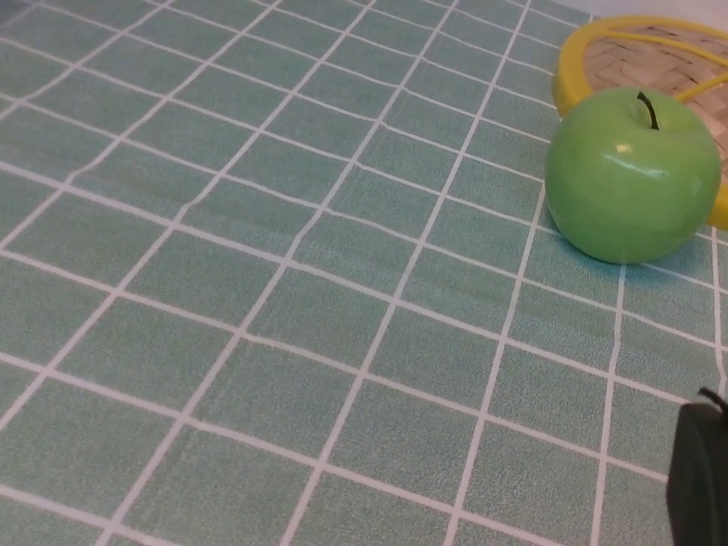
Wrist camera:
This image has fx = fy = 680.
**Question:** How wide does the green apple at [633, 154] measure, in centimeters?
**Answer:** 7.8 centimeters.

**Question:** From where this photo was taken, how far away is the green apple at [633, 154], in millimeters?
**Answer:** 294 millimeters.

